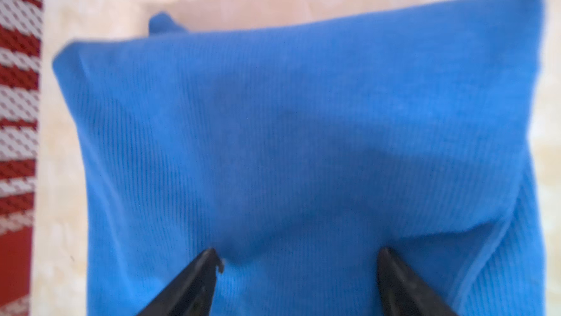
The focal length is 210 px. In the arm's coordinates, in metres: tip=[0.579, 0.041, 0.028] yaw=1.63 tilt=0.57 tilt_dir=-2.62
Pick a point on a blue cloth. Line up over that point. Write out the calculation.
Blue cloth: pixel (267, 109)
Spot straight below the gripper: (293, 264)
Error right in the picture: about -0.008 m
Error up in the picture: about 0.064 m
Picture right, in the arm's axes = (cos(yaw), sin(yaw)) = (cos(1.63), sin(1.63)) = (-0.059, 0.998)
Picture up, in the arm's axes = (-sin(yaw), cos(yaw)) = (-0.998, -0.059)
Move = error right * picture right + error up * picture up = -0.008 * (-0.059, 0.998) + 0.064 * (-0.998, -0.059) = (-0.063, -0.012) m
New position = tip + move = (0.579, 0.041) + (-0.063, -0.012) = (0.516, 0.029) m
Length of the move = sqrt((-0.063)^2 + (-0.012)^2) = 0.064 m
Lined up before moving (within 0.02 m)? 0.064 >= 0.02, so no
